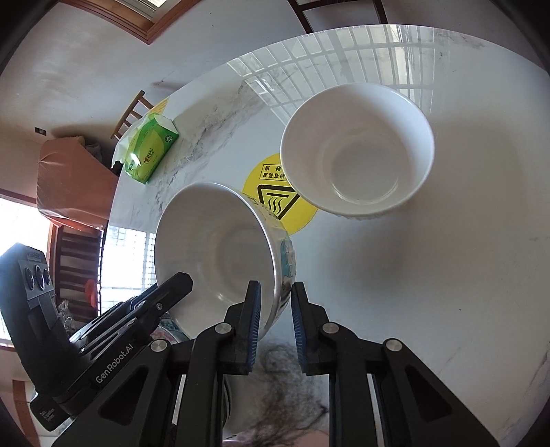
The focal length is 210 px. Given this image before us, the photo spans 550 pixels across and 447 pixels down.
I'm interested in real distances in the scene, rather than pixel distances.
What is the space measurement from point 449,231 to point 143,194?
0.502 meters

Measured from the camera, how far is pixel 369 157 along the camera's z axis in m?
0.176

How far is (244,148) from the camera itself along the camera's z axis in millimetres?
256

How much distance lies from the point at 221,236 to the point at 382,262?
0.442 ft

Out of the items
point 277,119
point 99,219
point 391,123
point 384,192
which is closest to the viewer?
point 391,123

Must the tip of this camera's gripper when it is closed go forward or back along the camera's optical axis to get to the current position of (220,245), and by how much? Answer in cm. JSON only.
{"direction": "forward", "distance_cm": 4.6}

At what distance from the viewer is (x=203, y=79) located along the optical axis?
1.214 ft

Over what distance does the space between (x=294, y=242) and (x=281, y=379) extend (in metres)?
0.143

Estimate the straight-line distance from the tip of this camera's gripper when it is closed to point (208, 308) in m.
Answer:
0.072

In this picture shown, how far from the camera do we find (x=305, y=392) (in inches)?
6.54

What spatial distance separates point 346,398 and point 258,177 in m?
0.225

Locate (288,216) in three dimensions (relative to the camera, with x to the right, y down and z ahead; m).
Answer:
(0.014, -0.017, 0.209)

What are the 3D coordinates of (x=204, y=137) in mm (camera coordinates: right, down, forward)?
(-113, -156, 307)

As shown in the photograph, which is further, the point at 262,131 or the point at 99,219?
the point at 99,219

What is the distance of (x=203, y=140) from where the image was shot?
1.005 feet

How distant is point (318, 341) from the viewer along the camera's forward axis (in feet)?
0.242

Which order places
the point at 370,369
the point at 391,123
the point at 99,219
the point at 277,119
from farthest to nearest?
the point at 99,219 → the point at 277,119 → the point at 391,123 → the point at 370,369

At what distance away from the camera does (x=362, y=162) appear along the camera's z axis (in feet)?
0.588

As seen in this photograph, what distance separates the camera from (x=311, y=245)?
0.192 meters

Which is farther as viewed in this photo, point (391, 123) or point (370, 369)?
point (391, 123)

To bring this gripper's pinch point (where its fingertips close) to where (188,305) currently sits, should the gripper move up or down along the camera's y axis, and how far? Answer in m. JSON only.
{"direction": "down", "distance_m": 0.023}

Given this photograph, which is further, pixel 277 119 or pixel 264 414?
pixel 277 119

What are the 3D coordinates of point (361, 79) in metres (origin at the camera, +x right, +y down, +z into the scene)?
(0.105, -0.187, 0.190)

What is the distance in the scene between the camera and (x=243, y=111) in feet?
0.895

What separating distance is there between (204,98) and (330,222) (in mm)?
354

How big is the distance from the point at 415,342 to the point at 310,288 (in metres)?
0.109

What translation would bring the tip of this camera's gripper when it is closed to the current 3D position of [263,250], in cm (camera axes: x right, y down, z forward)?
(-0.9, -2.4, 3.0)
